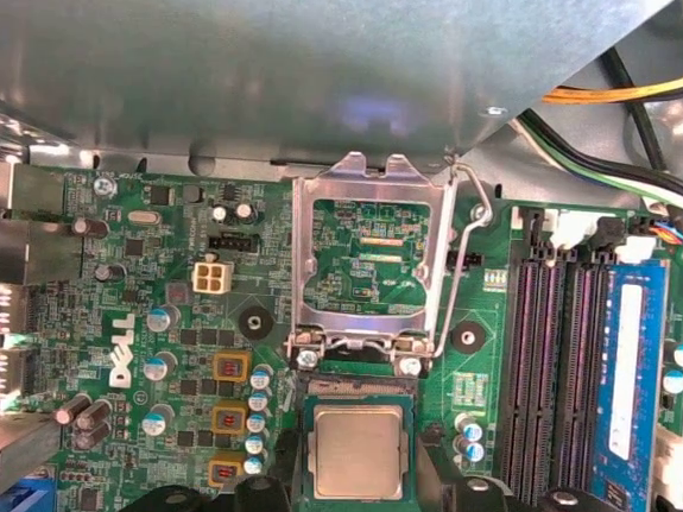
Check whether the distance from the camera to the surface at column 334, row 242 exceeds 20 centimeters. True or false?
false
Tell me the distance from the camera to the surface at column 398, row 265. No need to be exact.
17 centimeters
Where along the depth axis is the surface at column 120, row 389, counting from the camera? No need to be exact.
16 centimeters
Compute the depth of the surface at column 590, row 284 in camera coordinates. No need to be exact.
16 centimeters
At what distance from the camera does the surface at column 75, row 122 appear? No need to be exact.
13 centimeters
